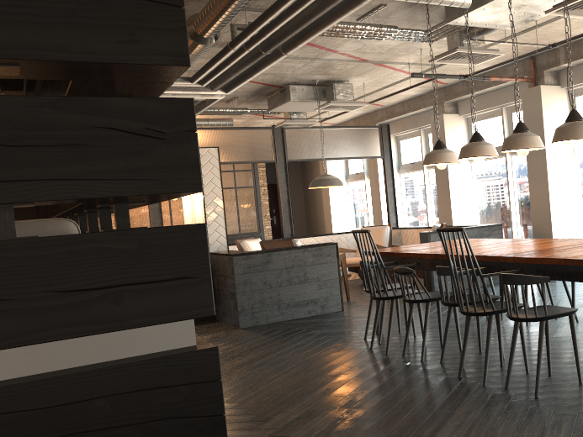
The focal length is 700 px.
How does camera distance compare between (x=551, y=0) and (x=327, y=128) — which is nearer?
(x=551, y=0)

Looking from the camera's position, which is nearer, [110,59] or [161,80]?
[110,59]

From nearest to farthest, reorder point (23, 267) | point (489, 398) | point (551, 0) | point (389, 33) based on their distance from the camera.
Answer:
point (23, 267) < point (489, 398) < point (551, 0) < point (389, 33)

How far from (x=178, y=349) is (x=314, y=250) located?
6241 mm

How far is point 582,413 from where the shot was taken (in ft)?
11.4

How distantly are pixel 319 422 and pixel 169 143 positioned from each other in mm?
2377

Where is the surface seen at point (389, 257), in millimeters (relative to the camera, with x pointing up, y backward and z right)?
(-359, -6539, 861)

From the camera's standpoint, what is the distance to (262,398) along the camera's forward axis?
5.02 metres

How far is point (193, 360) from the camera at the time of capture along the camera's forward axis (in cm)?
238

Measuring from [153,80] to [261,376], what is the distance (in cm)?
352

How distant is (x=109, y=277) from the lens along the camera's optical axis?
2323mm

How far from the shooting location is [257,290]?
844 cm

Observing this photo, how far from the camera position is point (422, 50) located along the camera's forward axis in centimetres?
874

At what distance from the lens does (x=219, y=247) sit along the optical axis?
9528 millimetres

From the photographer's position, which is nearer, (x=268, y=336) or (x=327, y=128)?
(x=268, y=336)

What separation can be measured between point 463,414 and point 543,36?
5654 mm

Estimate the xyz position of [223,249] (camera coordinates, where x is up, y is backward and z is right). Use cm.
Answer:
(-38, -954, -77)

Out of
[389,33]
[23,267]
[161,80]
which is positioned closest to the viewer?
[23,267]

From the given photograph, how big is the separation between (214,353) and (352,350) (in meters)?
3.95

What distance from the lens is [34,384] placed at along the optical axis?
7.44 feet

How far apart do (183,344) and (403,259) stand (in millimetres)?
4045

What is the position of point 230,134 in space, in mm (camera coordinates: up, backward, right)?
(1386, -12712, -917)

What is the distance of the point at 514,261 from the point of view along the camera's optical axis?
454 centimetres
